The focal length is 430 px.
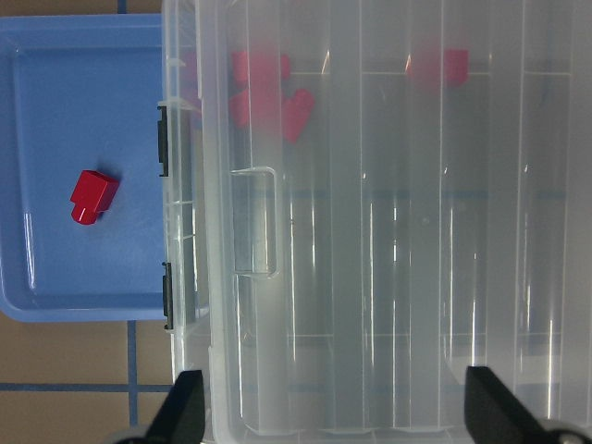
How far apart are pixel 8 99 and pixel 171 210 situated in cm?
30.3

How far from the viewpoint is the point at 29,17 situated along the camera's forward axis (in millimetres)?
443

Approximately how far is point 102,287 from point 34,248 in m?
0.09

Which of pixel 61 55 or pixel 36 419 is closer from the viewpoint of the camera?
pixel 61 55

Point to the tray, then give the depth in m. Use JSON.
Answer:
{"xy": [75, 268], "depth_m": 0.496}

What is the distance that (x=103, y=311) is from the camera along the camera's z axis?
477 millimetres

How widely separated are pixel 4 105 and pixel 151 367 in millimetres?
337

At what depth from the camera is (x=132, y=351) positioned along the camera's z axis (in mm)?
508

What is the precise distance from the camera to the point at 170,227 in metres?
0.31

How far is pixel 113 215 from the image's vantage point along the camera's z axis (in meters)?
0.49

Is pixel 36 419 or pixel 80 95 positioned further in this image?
pixel 36 419

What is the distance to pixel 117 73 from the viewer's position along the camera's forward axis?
476 mm

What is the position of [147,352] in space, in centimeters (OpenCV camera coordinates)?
(-17.9, 15.3, 50.8)

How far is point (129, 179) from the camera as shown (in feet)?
1.60

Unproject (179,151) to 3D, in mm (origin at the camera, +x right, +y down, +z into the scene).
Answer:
(-86, -53, 310)

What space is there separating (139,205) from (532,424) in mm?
456

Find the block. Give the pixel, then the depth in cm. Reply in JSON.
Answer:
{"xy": [93, 196], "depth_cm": 46.3}

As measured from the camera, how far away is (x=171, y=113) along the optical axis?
0.31 meters
